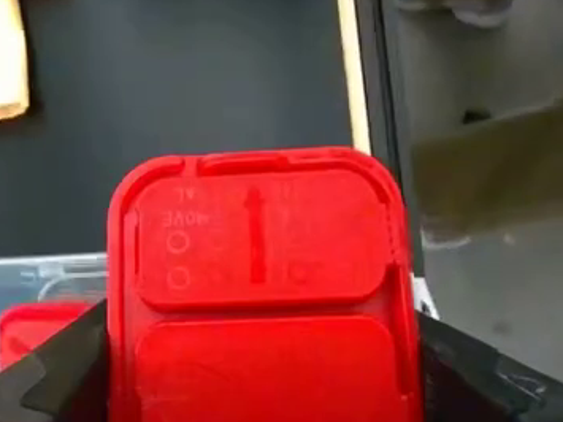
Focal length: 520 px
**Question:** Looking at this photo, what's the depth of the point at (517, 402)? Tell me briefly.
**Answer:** From the lens, the point at (517, 402) is about 65 mm away.

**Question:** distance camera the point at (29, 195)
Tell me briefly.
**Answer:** The point at (29, 195) appears at a camera distance of 275 mm.

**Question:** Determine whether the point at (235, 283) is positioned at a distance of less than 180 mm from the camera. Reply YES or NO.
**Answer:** YES

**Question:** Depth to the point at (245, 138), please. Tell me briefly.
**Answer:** The camera is separated from the point at (245, 138) by 283 mm.

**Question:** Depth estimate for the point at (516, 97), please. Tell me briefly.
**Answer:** Measured from the camera, the point at (516, 97) is 1215 mm away.

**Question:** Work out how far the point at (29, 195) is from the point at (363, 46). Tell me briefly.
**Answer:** The Euclidean distance from the point at (29, 195) to the point at (363, 46) measures 204 mm.

